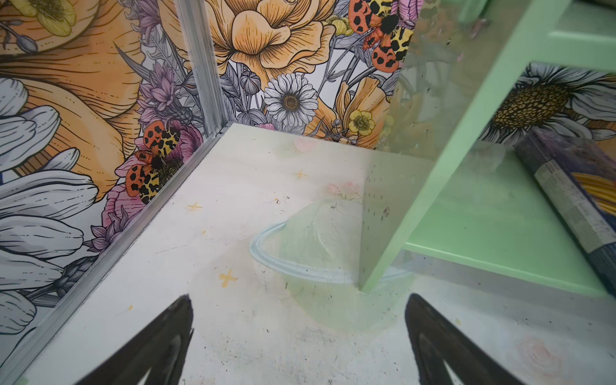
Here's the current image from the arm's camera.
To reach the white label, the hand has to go right.
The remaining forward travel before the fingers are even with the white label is 0.14 m.
